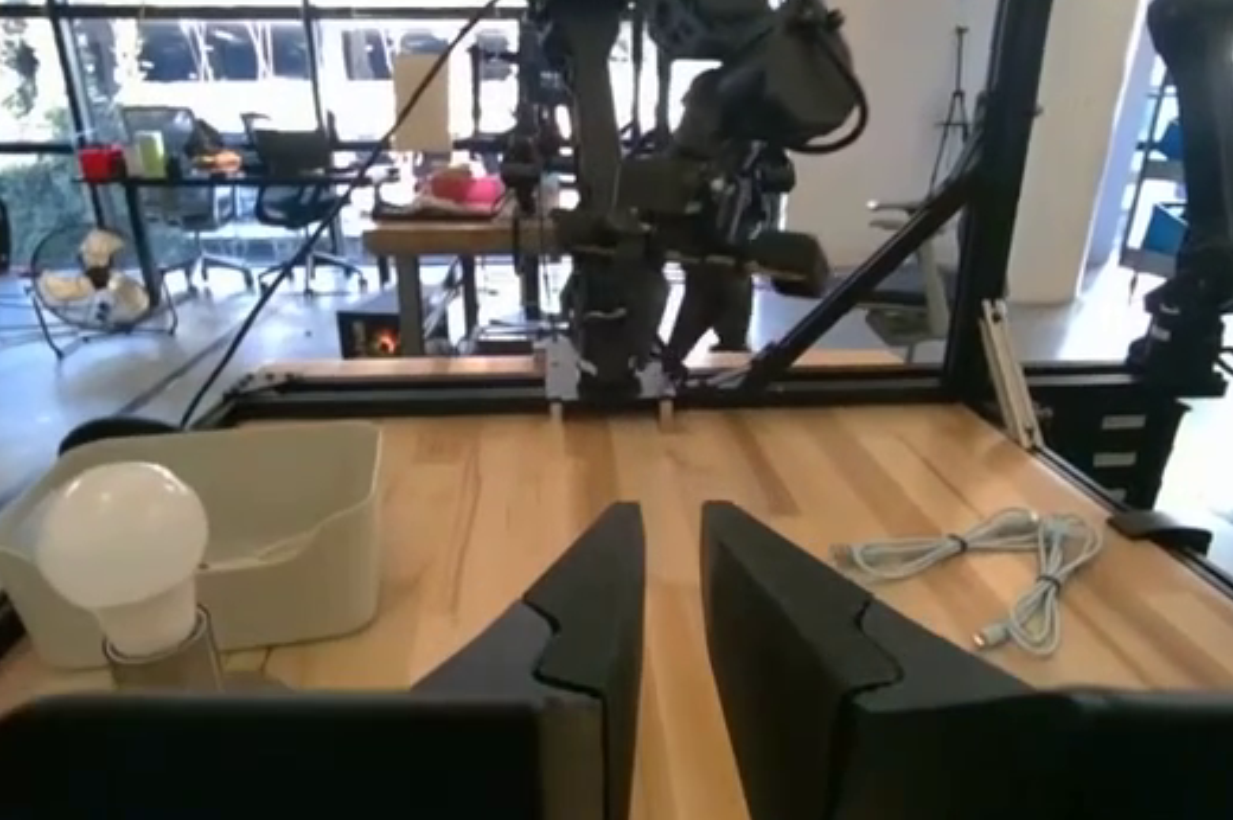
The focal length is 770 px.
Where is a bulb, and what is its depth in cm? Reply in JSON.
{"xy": [122, 541], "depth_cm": 28.1}
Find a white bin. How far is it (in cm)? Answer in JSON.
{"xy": [280, 479], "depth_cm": 51.9}
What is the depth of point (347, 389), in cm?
77.0
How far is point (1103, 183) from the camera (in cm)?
365.5
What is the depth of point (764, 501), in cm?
58.4
